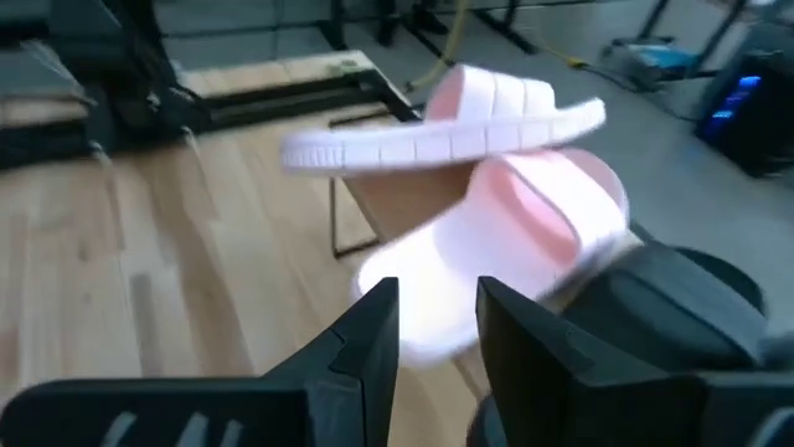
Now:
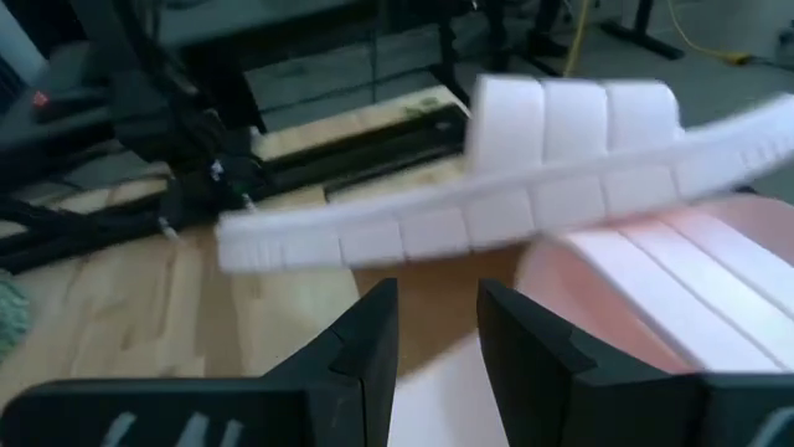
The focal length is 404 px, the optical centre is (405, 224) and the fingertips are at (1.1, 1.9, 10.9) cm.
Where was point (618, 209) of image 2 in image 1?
[525, 145]
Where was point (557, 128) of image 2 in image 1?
[500, 99]
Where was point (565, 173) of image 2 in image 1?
[502, 123]
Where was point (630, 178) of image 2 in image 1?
[532, 129]
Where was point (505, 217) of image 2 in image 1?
[472, 145]
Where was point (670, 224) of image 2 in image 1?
[546, 157]
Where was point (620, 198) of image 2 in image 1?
[527, 139]
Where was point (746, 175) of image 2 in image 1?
[579, 135]
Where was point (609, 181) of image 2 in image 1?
[522, 130]
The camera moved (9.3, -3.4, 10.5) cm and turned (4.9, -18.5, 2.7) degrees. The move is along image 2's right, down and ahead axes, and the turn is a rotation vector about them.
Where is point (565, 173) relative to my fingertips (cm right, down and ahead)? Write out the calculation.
Match in image 1: (502, 123)
Lens distortion: small
Corrected for the turn = (502, 123) rotated by (-4.9, 18.5, -2.7) degrees = (649, 139)
Parallax in x = 649 - 565 = 84 px
Pixels from centre = 649 - 405 = 244 px
Depth = (focal length * move right - pixels from centre * move ahead) / parallax = (404 * 9.3 - 244 * 10.5) / 84 = (3757.2 - 2562) / 84 = 1195.2 / 84 = 14.2 cm
Right of the camera = (x - centre x) * depth / focal length = (565 - 405) * 14.2 / 404 = 5.6 cm
Down from the camera = (y - centre y) * depth / focal length = (173 - 224) * 14.2 / 404 = -1.8 cm
Offset = (right, down, depth) - fingertips = (5.6, -1.8, 14.2) - (1.1, 1.9, 10.9) = (4.5, -3.7, 3.3) cm
Would the fingertips close on that exact spot? no
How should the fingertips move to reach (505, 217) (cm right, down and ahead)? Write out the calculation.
Match in image 1: (472, 145)
Lens distortion: small
Corrected for the turn = (472, 145) rotated by (-4.9, 18.5, -2.7) degrees = (613, 167)
Parallax in x = 613 - 505 = 108 px
Pixels from centre = 613 - 405 = 208 px
Depth = (focal length * move right - pixels from centre * move ahead) / parallax = (404 * 9.3 - 208 * 10.5) / 108 = (3757.2 - 2184) / 108 = 1573.2 / 108 = 14.6 cm
Right of the camera = (x - centre x) * depth / focal length = (505 - 405) * 14.6 / 404 = 3.6 cm
Down from the camera = (y - centre y) * depth / focal length = (217 - 224) * 14.6 / 404 = -0.3 cm
Offset = (right, down, depth) - fingertips = (3.6, -0.3, 14.6) - (1.1, 1.9, 10.9) = (2.5, -2.2, 3.7) cm
Would the fingertips close on that exact spot? no
